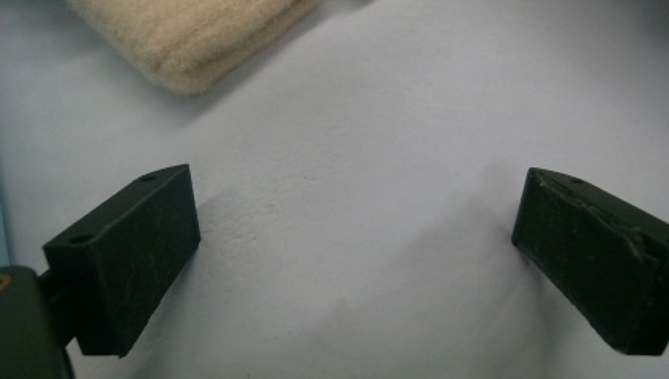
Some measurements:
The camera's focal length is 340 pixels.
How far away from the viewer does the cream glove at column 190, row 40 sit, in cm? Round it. About 10 cm.
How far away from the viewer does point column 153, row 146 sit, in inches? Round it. About 4 in.
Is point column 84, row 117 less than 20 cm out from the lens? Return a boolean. True
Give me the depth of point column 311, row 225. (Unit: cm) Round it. About 10 cm.
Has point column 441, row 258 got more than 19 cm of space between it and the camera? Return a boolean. False
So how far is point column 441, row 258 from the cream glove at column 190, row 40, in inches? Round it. About 4 in.
